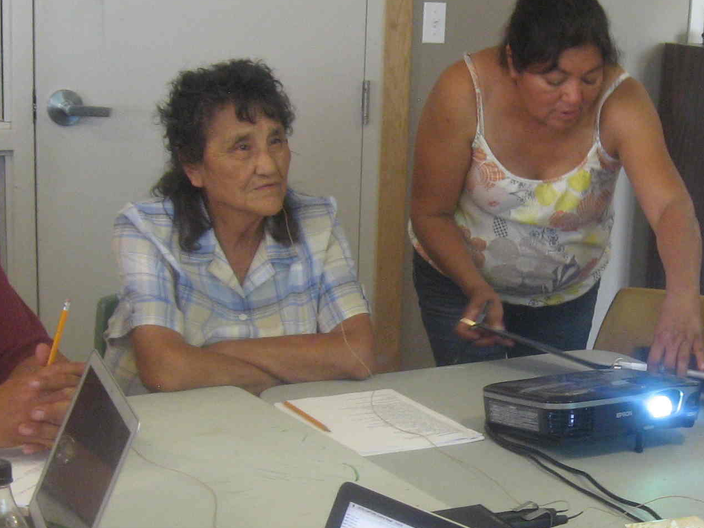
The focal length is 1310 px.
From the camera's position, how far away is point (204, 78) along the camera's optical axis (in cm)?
265

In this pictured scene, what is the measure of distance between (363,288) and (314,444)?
6.24ft

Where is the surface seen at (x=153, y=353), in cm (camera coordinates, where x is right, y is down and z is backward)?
(-37, 17, -249)

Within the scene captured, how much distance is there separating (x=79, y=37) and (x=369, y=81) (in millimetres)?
859

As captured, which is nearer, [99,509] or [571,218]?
[99,509]

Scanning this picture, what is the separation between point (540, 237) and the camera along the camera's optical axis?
3.02 metres

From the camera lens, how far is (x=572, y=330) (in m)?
3.17

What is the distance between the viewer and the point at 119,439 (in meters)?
1.76

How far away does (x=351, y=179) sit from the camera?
4.05m

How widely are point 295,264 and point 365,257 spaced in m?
1.42

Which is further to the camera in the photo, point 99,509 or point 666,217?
point 666,217

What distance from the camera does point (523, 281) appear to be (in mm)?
3077

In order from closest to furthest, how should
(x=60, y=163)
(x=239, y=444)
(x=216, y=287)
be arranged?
(x=239, y=444) → (x=216, y=287) → (x=60, y=163)

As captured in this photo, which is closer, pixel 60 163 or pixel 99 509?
pixel 99 509

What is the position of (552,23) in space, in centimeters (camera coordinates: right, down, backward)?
(43, -51, -279)

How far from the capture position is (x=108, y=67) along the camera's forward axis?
3.68 meters

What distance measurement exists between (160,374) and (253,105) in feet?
1.81

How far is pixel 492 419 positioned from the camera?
2265mm

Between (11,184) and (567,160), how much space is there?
59.8 inches

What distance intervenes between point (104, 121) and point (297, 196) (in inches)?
44.2

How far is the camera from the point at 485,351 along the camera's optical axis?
2.98m

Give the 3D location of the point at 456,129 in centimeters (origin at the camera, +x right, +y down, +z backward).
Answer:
(24, -30, -298)

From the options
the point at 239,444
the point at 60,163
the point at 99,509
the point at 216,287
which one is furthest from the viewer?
the point at 60,163
